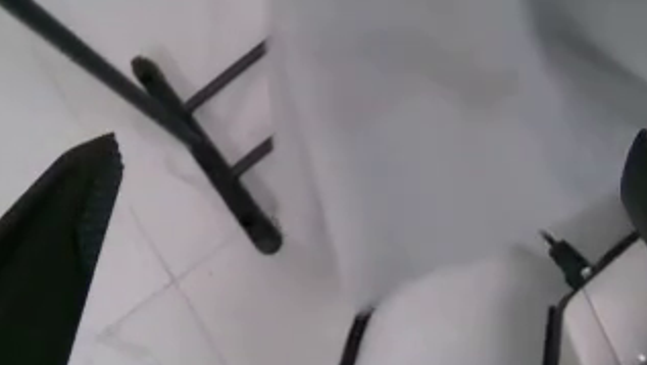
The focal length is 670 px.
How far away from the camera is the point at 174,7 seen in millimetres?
1156

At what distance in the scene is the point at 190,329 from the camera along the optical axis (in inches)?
39.14

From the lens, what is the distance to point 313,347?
95.2 cm

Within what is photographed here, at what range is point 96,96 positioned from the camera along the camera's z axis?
1.140m

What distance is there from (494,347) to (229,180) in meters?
0.454

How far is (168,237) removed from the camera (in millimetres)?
1043

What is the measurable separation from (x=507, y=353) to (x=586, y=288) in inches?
10.22

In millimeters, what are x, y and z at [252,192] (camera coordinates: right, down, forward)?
(-111, 16, 1038)

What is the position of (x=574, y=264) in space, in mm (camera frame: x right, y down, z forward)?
(269, 87, 710)

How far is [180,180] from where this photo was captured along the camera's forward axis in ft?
3.502

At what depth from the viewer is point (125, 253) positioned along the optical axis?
3.444 ft

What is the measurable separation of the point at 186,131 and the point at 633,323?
0.634 meters

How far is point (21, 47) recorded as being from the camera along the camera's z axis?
1202 mm

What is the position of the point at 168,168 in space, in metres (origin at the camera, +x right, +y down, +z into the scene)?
(-0.251, -0.024, 1.077)

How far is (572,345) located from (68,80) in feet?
3.038

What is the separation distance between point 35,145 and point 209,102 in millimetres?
321

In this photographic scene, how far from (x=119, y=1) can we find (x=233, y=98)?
308 millimetres

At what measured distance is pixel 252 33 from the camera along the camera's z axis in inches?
43.42
